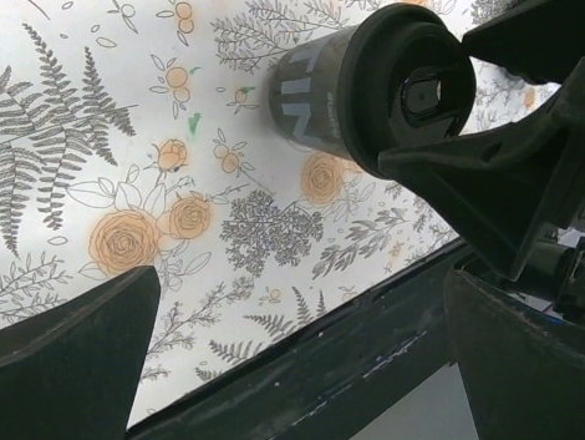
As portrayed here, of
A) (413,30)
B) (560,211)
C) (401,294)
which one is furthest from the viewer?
(401,294)

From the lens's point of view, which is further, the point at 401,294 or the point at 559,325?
the point at 401,294

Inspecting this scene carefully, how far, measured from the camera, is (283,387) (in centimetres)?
37.7

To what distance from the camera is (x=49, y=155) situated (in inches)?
9.77

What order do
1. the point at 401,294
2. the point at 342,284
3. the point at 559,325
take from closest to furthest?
the point at 559,325, the point at 342,284, the point at 401,294

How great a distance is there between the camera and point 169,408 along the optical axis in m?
0.320

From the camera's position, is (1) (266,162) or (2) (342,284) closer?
(1) (266,162)

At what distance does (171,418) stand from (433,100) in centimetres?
25.7

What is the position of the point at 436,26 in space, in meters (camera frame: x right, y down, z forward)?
(0.072, -0.096, 0.242)

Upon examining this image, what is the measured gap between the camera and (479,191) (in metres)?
0.188

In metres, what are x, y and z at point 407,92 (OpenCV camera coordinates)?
(0.057, -0.063, 0.241)

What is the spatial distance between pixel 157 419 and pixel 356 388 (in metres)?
0.184

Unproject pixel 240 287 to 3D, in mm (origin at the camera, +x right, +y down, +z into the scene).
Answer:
(-35, 46, 335)

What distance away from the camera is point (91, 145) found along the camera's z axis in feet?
0.852

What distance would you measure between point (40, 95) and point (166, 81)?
6.6 cm

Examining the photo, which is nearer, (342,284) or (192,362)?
(192,362)

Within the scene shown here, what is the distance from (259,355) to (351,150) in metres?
0.181

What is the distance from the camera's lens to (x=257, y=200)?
0.329m

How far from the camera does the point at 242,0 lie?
29.4cm

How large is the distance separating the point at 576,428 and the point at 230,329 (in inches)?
10.95

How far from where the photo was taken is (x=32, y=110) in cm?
24.0

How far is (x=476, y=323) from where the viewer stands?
12.0 cm

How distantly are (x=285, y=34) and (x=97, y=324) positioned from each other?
25.5 centimetres
